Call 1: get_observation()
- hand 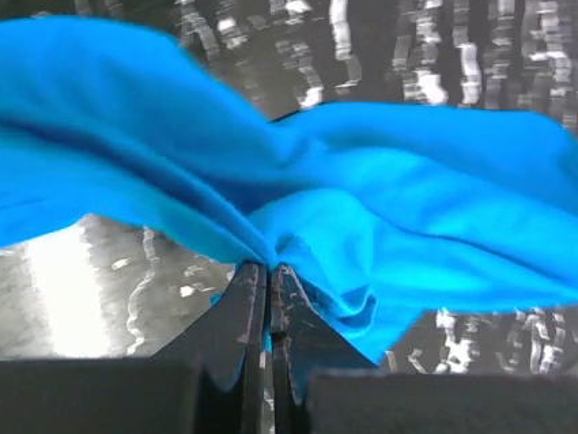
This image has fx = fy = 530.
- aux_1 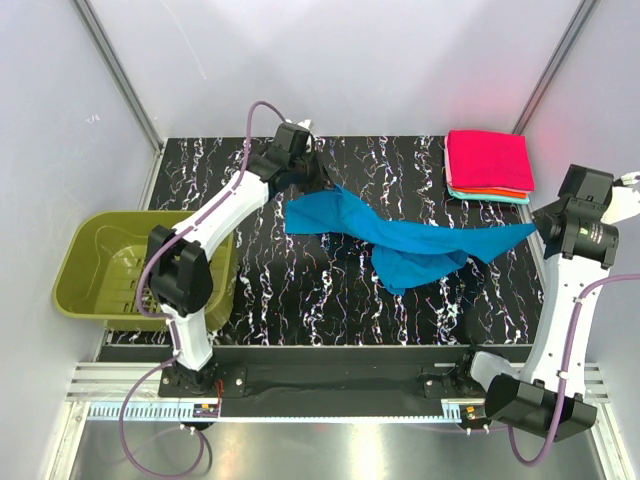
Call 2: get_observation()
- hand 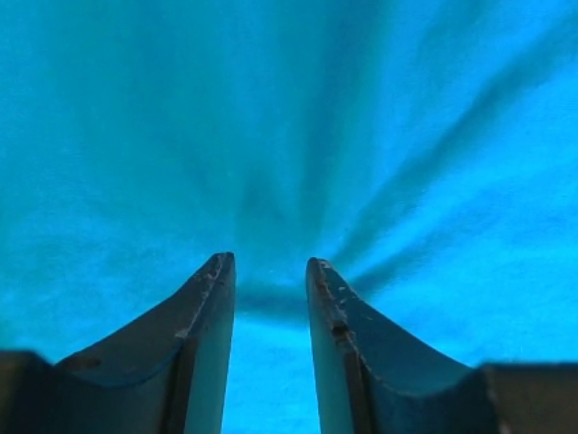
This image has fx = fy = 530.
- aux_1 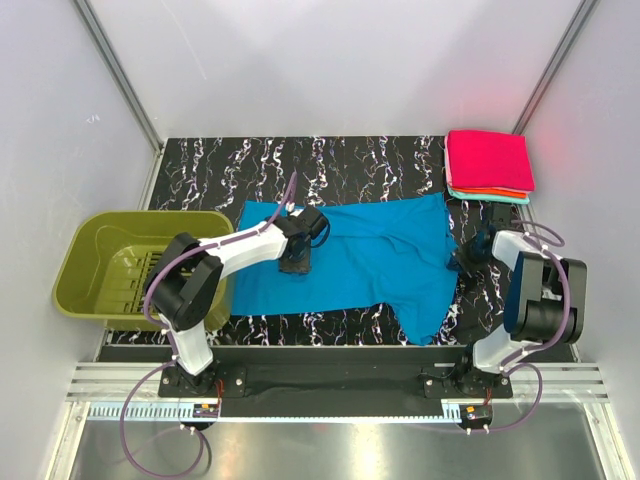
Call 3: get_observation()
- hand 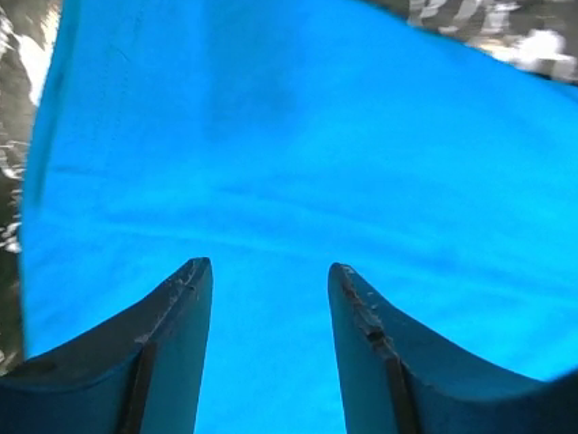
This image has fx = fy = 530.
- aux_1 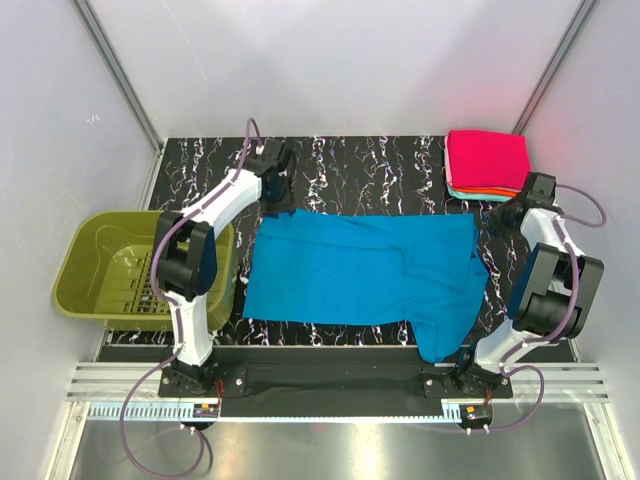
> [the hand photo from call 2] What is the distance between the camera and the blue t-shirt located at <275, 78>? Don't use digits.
thirteen centimetres
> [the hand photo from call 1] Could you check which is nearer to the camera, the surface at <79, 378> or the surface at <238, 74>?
the surface at <79, 378>
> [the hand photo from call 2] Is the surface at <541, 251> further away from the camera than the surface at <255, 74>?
yes
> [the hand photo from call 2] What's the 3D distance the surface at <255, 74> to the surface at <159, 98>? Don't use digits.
three centimetres
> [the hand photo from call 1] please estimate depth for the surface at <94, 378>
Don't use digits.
three centimetres
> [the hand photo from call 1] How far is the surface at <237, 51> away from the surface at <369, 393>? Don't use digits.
thirty-three centimetres
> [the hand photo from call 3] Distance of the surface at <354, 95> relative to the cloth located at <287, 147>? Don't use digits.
three centimetres
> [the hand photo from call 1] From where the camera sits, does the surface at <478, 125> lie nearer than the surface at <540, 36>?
yes
